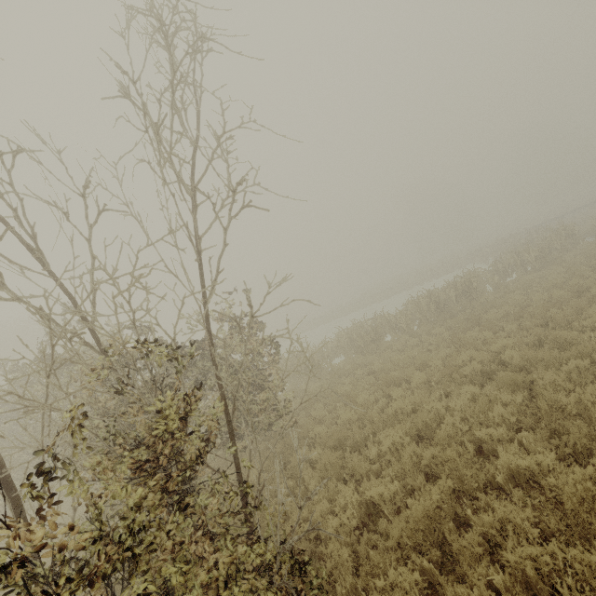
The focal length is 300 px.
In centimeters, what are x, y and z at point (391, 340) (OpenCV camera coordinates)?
(468, 212, 1491)

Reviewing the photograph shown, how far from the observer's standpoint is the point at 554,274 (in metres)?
13.9

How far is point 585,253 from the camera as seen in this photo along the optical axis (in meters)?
15.3

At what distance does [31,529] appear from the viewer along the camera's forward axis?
5.77 feet

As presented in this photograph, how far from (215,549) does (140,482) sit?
3.73 ft

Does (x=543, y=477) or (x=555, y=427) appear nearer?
(x=543, y=477)

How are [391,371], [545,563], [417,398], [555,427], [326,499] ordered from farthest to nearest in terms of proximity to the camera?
1. [391,371]
2. [417,398]
3. [326,499]
4. [555,427]
5. [545,563]

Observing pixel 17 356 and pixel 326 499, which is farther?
pixel 17 356

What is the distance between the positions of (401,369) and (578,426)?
638 cm

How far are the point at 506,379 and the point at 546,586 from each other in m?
4.18

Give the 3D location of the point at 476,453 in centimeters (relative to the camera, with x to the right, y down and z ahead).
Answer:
(353, 309, 590)

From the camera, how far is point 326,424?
9.38m

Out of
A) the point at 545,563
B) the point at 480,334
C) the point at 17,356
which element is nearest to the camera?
the point at 545,563

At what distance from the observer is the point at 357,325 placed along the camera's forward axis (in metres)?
19.5

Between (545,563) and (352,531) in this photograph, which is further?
(352,531)

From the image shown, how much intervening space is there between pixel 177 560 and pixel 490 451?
18.6ft

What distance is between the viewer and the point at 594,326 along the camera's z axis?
752 centimetres

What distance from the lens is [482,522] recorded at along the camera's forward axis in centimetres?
416

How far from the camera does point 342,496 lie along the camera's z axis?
591 cm

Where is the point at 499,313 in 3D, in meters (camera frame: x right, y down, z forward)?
(8.36, 0.64, 12.35)

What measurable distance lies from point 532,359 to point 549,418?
247cm
